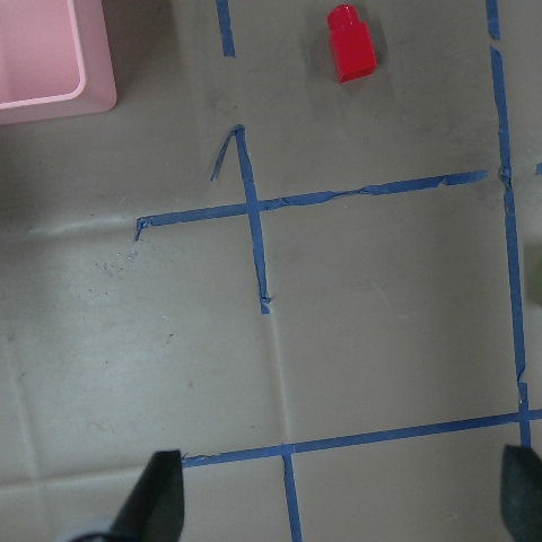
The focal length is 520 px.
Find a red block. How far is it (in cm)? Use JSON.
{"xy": [351, 45], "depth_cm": 44.1}
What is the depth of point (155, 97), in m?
0.47
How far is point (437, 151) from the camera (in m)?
0.48
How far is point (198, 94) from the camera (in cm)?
47.0
